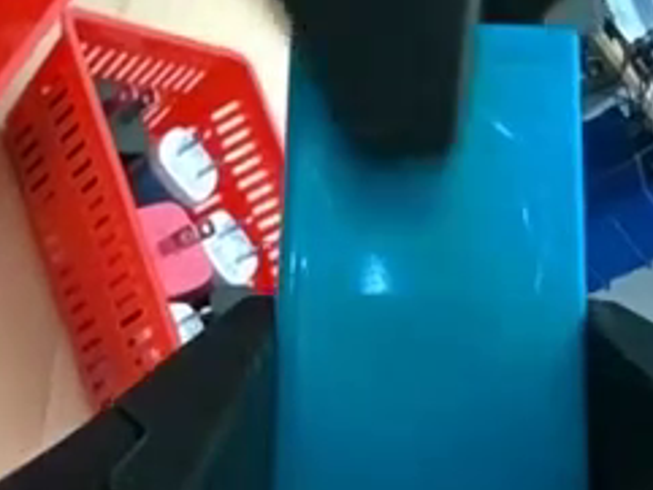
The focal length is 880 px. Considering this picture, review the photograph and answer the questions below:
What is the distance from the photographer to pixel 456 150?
9.8 cm

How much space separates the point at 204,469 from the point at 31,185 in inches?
10.87

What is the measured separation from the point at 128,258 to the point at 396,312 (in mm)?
211

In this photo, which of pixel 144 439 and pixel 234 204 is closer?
pixel 144 439

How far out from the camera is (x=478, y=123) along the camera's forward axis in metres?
0.098

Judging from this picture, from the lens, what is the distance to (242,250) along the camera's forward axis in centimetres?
36.1

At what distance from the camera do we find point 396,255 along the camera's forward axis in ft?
0.314

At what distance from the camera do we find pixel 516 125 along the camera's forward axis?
0.098 m

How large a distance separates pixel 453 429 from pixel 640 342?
0.82 inches

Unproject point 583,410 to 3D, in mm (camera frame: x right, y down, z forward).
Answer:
(27, 17, 93)

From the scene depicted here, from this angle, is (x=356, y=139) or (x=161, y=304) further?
(x=161, y=304)

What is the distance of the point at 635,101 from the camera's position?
8.947ft

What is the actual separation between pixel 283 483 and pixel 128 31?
0.269m

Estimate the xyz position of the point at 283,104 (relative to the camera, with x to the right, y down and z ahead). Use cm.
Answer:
(-2.6, -8.6, 53.1)

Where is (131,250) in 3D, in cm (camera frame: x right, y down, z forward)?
(-6.4, 0.2, 29.1)

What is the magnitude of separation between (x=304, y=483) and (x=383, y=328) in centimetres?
1.8

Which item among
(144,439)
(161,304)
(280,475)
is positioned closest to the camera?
(144,439)

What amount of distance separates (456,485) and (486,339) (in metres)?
0.015

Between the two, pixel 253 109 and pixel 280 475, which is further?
pixel 253 109

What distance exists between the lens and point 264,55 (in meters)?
0.541

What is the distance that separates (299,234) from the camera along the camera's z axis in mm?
97

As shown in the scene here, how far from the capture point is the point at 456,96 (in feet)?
0.280

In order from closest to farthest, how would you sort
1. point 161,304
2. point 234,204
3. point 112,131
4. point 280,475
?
1. point 280,475
2. point 161,304
3. point 112,131
4. point 234,204
